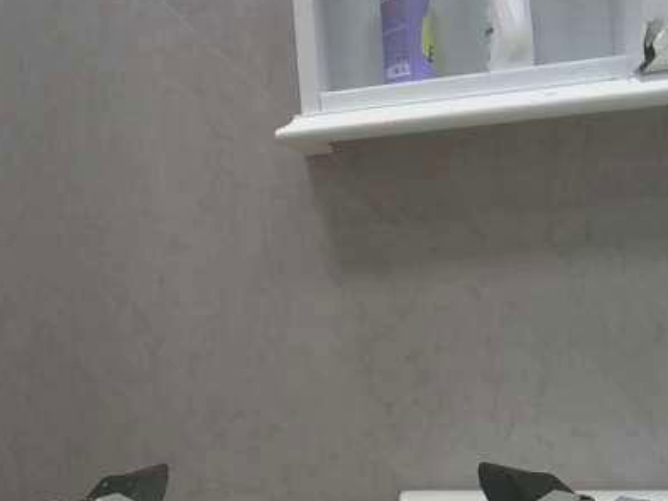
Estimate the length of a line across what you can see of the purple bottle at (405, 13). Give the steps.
Actual span ≈ 4.2 cm
Edges: (381, 15), (428, 13)
Span in the image = √((428 - 381)² + (15 - 13)²) = 47 px
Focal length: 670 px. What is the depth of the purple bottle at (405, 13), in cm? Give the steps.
Distance from the camera = focal length × actual span / span in the image = 670 × 4.2 / 47 = 59.9 cm
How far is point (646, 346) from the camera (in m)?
0.644
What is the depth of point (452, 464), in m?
0.705
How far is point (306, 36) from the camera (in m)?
0.574
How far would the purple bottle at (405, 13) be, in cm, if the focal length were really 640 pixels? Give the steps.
Distance from the camera = focal length × actual span / span in the image = 640 × 4.2 / 47 = 57.2 cm
